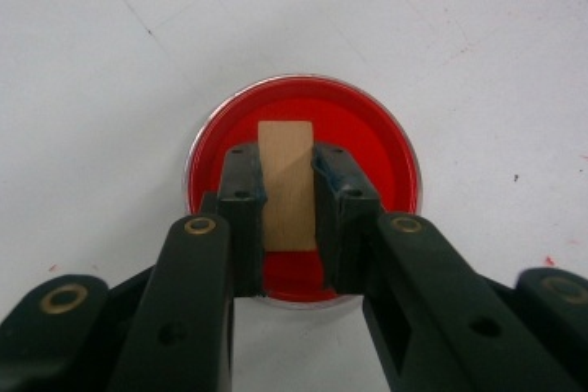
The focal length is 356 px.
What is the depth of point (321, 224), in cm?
9.6
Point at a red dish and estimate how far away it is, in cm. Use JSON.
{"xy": [376, 154], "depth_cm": 12.1}
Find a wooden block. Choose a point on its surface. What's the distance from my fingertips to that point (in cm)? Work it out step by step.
Where the fingertips would meet: at (282, 180), depth ≈ 10.8 cm
Wooden block: at (284, 185), depth ≈ 10.3 cm
Ahead = object depth − fingertip depth = 10.3 − 10.8 = -0.5 cm
Right of the fingertips ≈ 0.1 cm
Down from the fingertips ≈ 0.1 cm
Distance = √(ahead² + right² + down²) = √((-0.5)² + 0.1² + 0.1²) = 0.5 cm
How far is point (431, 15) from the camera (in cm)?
14.1
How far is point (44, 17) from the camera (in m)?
0.14
